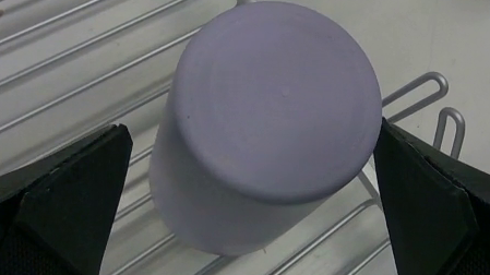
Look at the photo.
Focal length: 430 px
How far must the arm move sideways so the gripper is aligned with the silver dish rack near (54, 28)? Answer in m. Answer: Left: 0.14 metres.
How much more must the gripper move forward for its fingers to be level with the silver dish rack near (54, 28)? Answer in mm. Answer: 142 millimetres.
